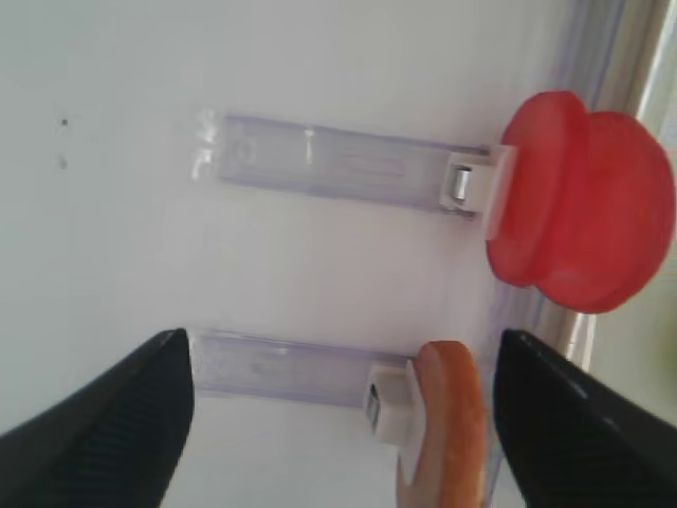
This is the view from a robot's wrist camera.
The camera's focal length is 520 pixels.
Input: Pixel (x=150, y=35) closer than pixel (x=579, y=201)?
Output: no
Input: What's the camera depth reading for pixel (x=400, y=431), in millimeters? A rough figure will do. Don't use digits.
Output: two hundred forty-two millimetres
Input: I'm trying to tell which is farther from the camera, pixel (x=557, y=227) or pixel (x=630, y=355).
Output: pixel (x=630, y=355)
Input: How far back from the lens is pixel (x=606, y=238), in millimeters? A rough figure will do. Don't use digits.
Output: one hundred ninety-six millimetres
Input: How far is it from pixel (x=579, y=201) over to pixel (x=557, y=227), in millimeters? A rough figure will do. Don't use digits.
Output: eleven millimetres
